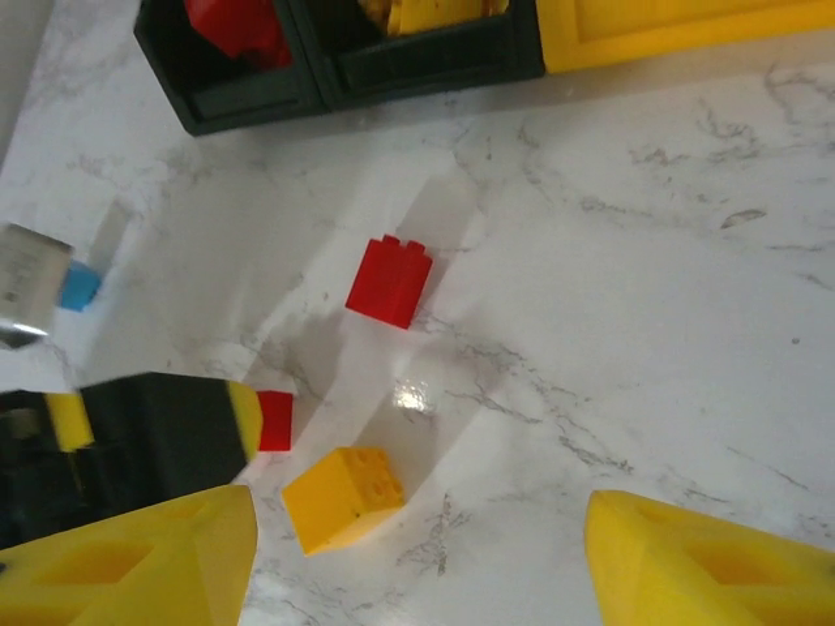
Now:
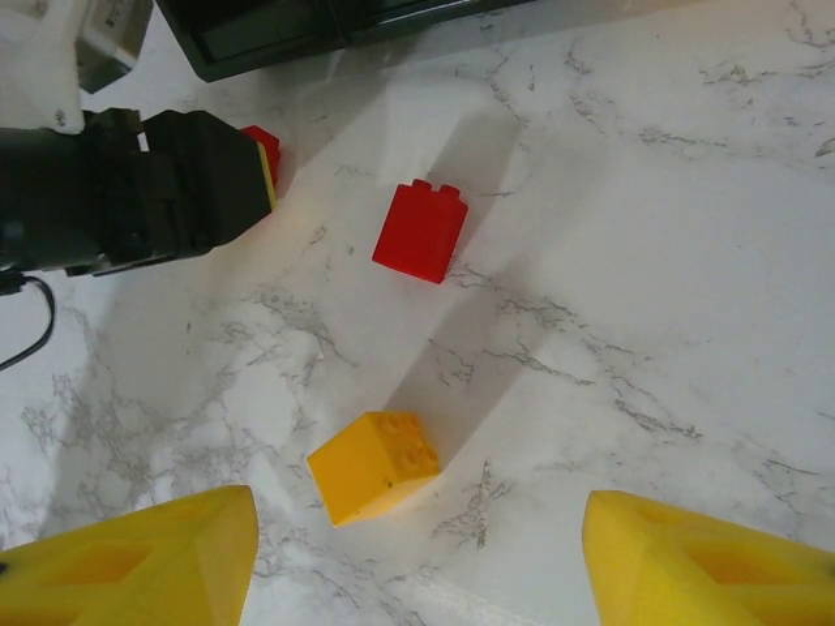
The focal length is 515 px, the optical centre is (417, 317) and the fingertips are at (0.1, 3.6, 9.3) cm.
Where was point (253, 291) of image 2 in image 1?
[233, 332]
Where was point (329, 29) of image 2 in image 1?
[312, 98]
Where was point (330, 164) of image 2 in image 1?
[309, 217]
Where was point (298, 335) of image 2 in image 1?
[274, 375]
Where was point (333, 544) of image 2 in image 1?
[303, 574]
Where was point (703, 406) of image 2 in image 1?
[634, 442]
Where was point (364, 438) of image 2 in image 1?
[334, 472]
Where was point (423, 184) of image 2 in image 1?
[392, 239]
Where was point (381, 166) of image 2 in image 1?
[355, 221]
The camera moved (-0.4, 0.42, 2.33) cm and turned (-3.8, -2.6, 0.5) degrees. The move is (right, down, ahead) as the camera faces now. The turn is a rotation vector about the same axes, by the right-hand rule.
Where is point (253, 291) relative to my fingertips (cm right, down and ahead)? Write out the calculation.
In image 1: (233, 332)
Lens distortion: small
Without the rotation = (233, 332) rotated by (3.8, 2.6, -0.5) degrees = (259, 299)
Disparity in y = 299 - 291 = 8 px, too small to triangulate
Estimated depth ≈ 30.2 cm
Right of the camera = (x - centre x) × depth / focal length = (253 - 417) × 30.2 / 515 = -9.6 cm
Down from the camera = (y - centre y) × depth / focal length = (291 - 317) × 30.2 / 515 = -1.5 cm
Offset = (right, down, depth) - fingertips = (-9.6, -1.5, 30.2) - (0.1, 3.6, 9.3) = (-9.7, -5.1, 20.9) cm
If I closed now, would that point be between the fingertips? no
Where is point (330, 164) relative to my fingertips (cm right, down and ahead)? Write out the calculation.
In image 1: (309, 217)
Lens distortion: small
Without the rotation = (309, 217) rotated by (3.8, 2.6, -0.5) degrees = (331, 183)
Disparity in y = 183 - 164 = 19 px
Pixels from centre = 183 - 317 = -134 px
Depth = (focal length × move down - pixels from centre × move ahead) / disparity = (515 × 0.42 - (-134) × 2.33) / 19 = (216.3 - (-312.22)) / 19 = 528.52 / 19 = 27.8 cm
Right of the camera = (x - centre x) × depth / focal length = (330 - 417) × 27.8 / 515 = -4.7 cm
Down from the camera = (y - centre y) × depth / focal length = (164 - 317) × 27.8 / 515 = -8.3 cm
Offset = (right, down, depth) - fingertips = (-4.7, -8.3, 27.8) - (0.1, 3.6, 9.3) = (-4.8, -11.9, 18.5) cm
If I closed now, would that point be between the fingertips? no
